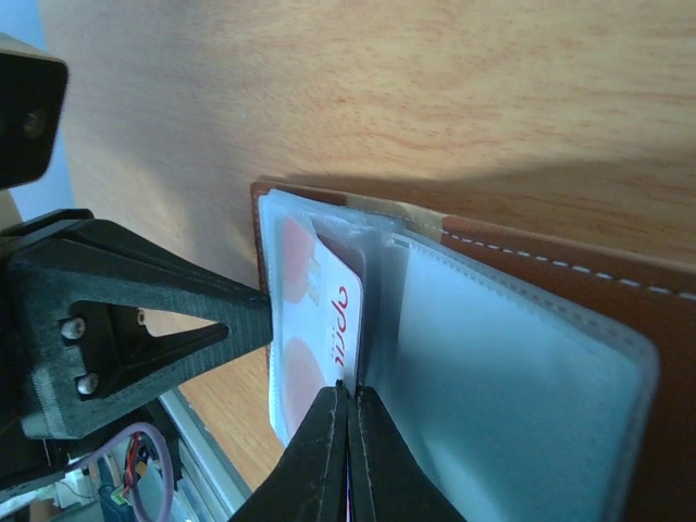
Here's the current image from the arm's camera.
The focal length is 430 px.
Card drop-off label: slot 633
Question: Estimate depth: the surface at (612, 282). In cm, please.
Answer: 7.2

Question: Depth reading at the surface at (638, 76), in cm?
Answer: 6.4

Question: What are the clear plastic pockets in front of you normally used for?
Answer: Holding cards

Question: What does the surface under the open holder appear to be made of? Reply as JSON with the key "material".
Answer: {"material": "wood"}

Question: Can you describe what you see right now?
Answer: A dark gripper is at an open brown holder with clear plastic sleeves, one of which has a white card with red markings in it, on a light wood-look surface.

Question: 10 cm: is the pale sleeve at pixel (489, 370) farther than that from the camera? Return a boolean.
Answer: False

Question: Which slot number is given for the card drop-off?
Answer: Slot 633

